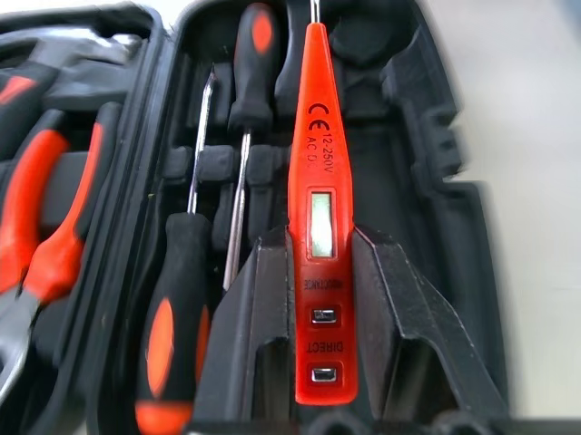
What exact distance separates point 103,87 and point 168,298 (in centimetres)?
12.9

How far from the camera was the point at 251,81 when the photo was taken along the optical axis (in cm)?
18.5

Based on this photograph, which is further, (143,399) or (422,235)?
(422,235)

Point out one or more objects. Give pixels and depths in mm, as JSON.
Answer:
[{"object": "slim orange tester pen", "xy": [317, 227], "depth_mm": 96}]

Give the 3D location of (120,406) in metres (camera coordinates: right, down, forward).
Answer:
(-0.060, 0.066, 0.125)

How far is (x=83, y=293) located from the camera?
0.139 metres

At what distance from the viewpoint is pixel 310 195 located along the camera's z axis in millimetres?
99

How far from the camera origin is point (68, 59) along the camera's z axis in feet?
0.673

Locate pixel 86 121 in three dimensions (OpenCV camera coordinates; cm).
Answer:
(-11.2, -5.4, 19.6)

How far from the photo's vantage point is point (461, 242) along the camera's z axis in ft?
0.452

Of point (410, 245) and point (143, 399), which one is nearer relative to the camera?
point (143, 399)

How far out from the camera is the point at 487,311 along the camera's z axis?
0.124 m

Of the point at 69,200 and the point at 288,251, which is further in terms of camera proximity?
the point at 69,200

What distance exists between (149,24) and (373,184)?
0.160m

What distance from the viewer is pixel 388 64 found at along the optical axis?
0.610 feet

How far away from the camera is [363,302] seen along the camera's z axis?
0.081 metres

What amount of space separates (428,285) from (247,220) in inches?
3.97

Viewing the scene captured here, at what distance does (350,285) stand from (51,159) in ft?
0.552
